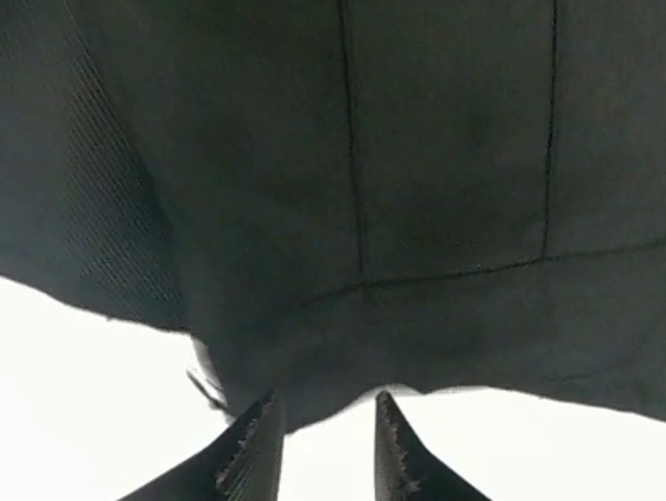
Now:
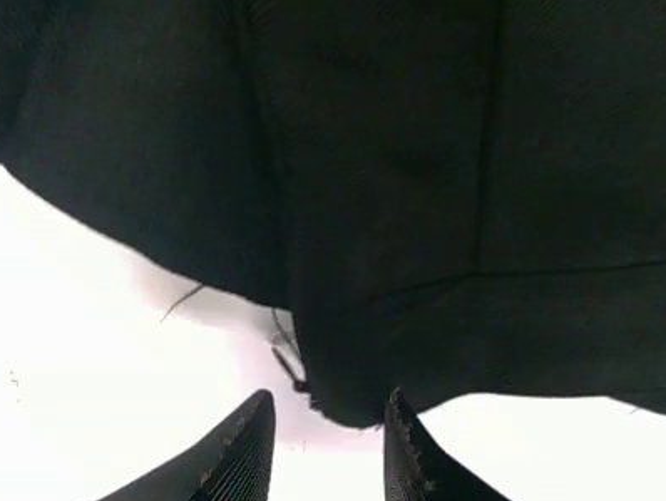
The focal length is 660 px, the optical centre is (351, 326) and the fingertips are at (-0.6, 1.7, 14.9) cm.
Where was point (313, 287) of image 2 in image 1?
[214, 309]
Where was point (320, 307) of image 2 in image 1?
[223, 327]
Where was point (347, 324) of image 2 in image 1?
[252, 341]
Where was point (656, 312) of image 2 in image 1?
[536, 307]
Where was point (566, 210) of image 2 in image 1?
[441, 222]
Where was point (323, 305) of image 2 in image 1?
[226, 325]
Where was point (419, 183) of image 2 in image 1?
[302, 208]
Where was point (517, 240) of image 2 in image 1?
[402, 253]
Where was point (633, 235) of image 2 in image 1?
[505, 240]
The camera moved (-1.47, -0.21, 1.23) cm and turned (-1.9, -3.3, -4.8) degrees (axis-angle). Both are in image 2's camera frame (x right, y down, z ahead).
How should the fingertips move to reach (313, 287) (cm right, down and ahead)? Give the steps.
In image 1: (214, 309)
Lens distortion: small
Without the rotation = (214, 309) rotated by (1.9, 3.3, 4.8) degrees = (256, 278)
Disparity in x = 256 − 313 = -57 px
Pixels from centre = 256 − 351 = -95 px
Depth = (focal length × move right − pixels from centre × move ahead) / disparity = (660 × (-1.47) − (-95) × 1.23) / (-57) = (-970.2 − (-116.85)) / (-57) = -853.35 / (-57) = 15.0 cm
Right of the camera = (x − centre x) × depth / focal length = (313 − 351) × 15.0 / 660 = -0.9 cm
Down from the camera = (y − centre y) × depth / focal length = (287 − 326) × 15.0 / 660 = -0.9 cm
Offset = (right, down, depth) − fingertips = (-0.9, -0.9, 15.0) − (-0.6, 1.7, 14.9) = (-0.3, -2.6, 0.1) cm
Would the fingertips close on that exact spot? no
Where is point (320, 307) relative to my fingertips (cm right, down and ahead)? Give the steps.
In image 1: (223, 327)
Lens distortion: small
Without the rotation = (223, 327) rotated by (1.9, 3.3, 4.8) degrees = (263, 296)
Disparity in x = 263 − 320 = -57 px
Pixels from centre = 263 − 351 = -88 px
Depth = (focal length × move right − pixels from centre × move ahead) / disparity = (660 × (-1.47) − (-88) × 1.23) / (-57) = (-970.2 − (-108.24)) / (-57) = -861.96 / (-57) = 15.1 cm
Right of the camera = (x − centre x) × depth / focal length = (320 − 351) × 15.1 / 660 = -0.7 cm
Down from the camera = (y − centre y) × depth / focal length = (307 − 326) × 15.1 / 660 = -0.4 cm
Offset = (right, down, depth) − fingertips = (-0.7, -0.4, 15.1) − (-0.6, 1.7, 14.9) = (-0.1, -2.1, 0.2) cm
Would the fingertips close on that exact spot? no
